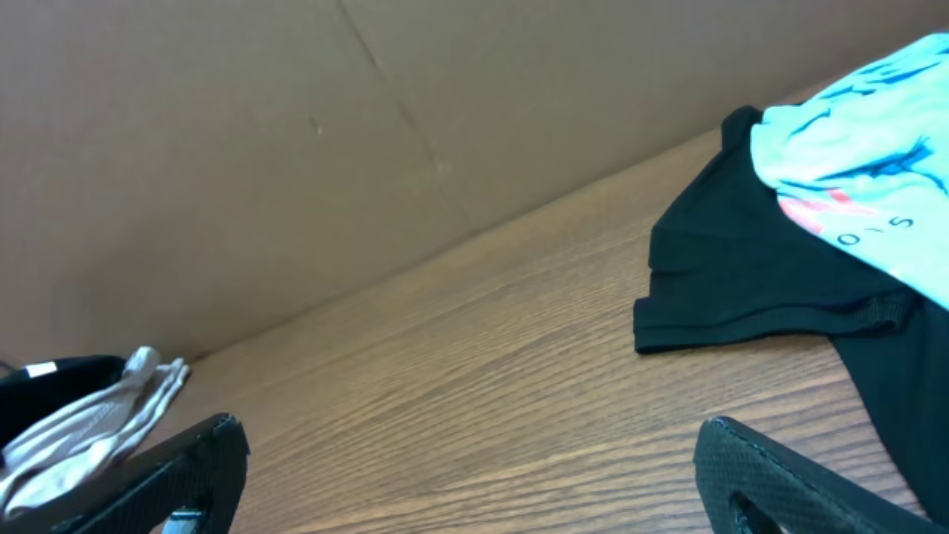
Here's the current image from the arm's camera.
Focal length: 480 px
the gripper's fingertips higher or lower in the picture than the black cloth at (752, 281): lower
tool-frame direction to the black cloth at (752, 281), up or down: down
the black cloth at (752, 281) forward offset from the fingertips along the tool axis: 217mm
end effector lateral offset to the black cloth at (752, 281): 188mm to the right
